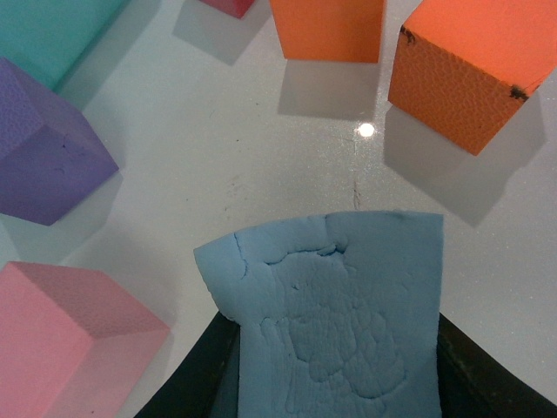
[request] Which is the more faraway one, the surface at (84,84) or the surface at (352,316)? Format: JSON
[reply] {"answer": "surface at (84,84)"}
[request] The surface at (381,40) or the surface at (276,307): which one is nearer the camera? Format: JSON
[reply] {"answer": "surface at (276,307)"}
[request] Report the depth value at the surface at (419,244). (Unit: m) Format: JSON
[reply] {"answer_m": 0.081}
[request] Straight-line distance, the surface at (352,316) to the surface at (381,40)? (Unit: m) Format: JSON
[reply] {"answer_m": 0.204}
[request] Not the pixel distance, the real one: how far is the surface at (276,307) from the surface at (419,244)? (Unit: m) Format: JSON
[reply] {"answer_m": 0.037}
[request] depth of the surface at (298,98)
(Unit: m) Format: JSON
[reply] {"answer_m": 0.225}
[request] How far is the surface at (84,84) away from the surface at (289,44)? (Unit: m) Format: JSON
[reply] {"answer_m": 0.162}
